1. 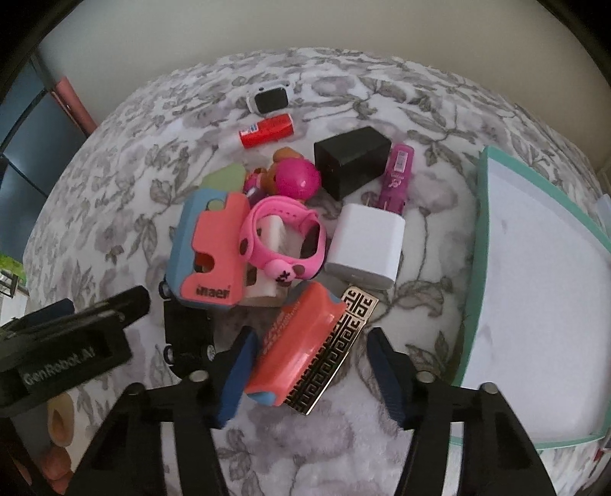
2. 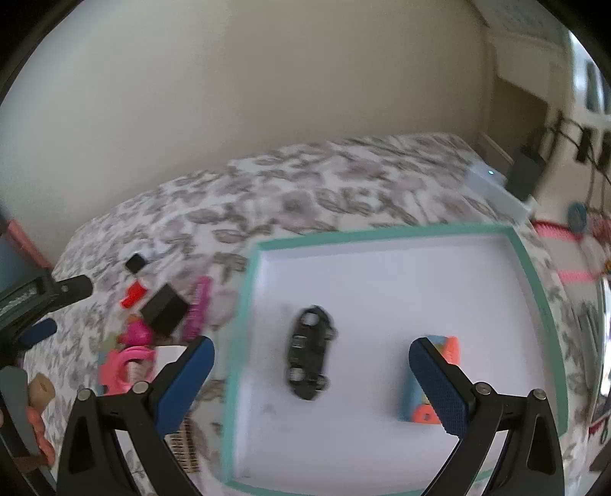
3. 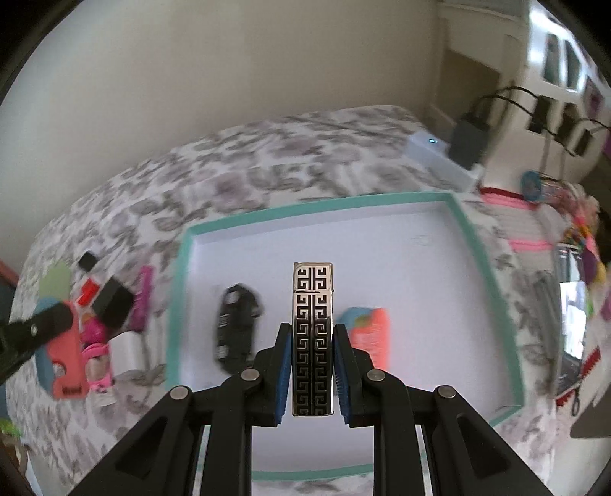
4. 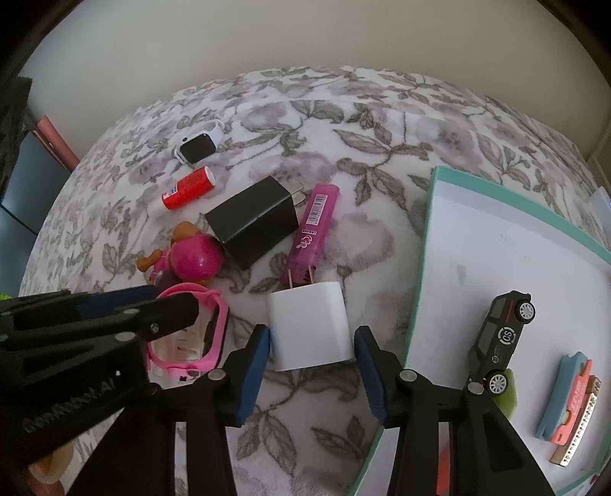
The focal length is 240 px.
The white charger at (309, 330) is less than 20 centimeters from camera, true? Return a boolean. true
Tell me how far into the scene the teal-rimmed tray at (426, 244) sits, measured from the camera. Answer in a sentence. The z-distance from the camera to the teal-rimmed tray at (426, 244) is 11.6 centimeters.
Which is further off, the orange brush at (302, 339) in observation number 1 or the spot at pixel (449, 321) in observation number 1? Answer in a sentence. From the camera's viewpoint, the farther of the orange brush at (302, 339) in observation number 1 and the spot at pixel (449, 321) in observation number 1 is the spot at pixel (449, 321) in observation number 1.
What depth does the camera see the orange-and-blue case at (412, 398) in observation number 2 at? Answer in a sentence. Looking through the camera, the orange-and-blue case at (412, 398) in observation number 2 is about 13.8 centimeters away.
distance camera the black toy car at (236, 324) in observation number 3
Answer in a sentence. The camera sees the black toy car at (236, 324) in observation number 3 at a depth of 17.0 centimeters.
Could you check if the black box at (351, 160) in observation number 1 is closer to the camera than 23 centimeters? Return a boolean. true
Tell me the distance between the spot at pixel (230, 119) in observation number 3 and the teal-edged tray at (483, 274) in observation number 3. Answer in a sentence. The real-world distance between the spot at pixel (230, 119) in observation number 3 and the teal-edged tray at (483, 274) in observation number 3 is approximately 50.9 centimeters.
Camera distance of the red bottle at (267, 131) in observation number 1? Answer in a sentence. From where the picture was taken, the red bottle at (267, 131) in observation number 1 is about 19.3 centimeters away.
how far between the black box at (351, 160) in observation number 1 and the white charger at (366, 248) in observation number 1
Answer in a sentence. In the real scene, the black box at (351, 160) in observation number 1 and the white charger at (366, 248) in observation number 1 are separated by 6.0 centimeters, point to point.
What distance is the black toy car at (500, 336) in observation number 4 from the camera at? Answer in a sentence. The z-distance from the camera to the black toy car at (500, 336) in observation number 4 is 8.9 centimeters.
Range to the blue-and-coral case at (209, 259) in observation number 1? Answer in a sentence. The camera depth at the blue-and-coral case at (209, 259) in observation number 1 is 11.6 centimeters.
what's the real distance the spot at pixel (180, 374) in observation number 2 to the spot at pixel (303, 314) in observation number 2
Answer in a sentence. A straight line from the spot at pixel (180, 374) in observation number 2 to the spot at pixel (303, 314) in observation number 2 would be 12.0 centimeters long.
